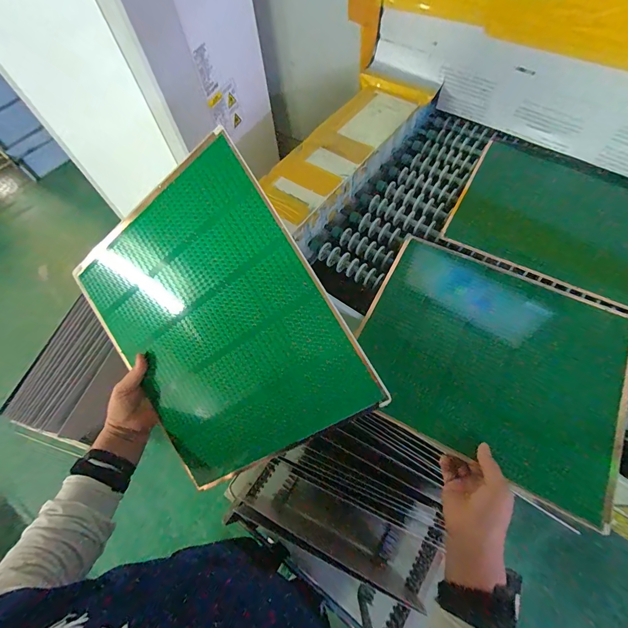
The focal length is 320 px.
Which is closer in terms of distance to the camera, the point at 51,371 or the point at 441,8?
the point at 441,8

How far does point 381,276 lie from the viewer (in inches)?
24.14

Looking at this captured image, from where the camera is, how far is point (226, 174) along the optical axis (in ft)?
1.355

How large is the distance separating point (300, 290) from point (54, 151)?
268.8 centimetres

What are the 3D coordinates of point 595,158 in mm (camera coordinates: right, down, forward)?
(592, -326, 681)

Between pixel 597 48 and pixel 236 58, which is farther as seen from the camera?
pixel 236 58

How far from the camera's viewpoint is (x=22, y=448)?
1.422m

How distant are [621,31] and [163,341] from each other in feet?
2.901

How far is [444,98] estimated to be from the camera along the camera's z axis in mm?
753

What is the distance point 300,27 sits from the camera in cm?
82.4

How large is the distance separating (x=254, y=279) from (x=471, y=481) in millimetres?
418

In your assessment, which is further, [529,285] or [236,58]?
[236,58]

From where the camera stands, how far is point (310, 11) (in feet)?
2.569

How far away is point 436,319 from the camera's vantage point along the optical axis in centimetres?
63.7

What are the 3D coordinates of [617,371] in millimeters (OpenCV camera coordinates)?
(475, 90, 507)

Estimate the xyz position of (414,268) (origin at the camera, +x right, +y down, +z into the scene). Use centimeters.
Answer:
(20.0, -9.0, 64.4)

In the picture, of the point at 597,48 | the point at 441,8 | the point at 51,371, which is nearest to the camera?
the point at 597,48

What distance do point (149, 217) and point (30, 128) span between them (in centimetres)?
238.3

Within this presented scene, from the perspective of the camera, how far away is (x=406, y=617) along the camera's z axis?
0.583 meters

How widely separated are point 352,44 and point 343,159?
1.250 feet

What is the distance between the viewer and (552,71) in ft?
2.024

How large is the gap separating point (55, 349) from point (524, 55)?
166.3 cm

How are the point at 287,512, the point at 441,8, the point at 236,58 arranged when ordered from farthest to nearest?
the point at 287,512
the point at 236,58
the point at 441,8
